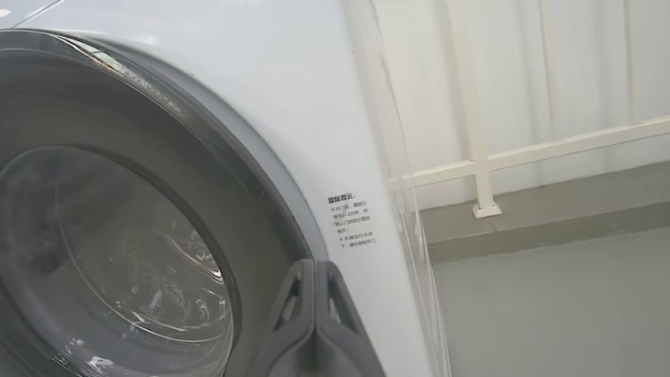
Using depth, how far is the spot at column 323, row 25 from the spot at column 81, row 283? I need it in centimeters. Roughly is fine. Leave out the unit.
40
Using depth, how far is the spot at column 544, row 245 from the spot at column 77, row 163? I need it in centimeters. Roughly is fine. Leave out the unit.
110
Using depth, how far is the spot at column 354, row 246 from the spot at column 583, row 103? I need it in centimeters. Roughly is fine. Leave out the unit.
101
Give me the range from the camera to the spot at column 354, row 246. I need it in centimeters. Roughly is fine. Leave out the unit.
31
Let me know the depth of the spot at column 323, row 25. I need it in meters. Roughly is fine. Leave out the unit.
0.26
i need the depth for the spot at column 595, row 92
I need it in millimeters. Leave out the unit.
1040
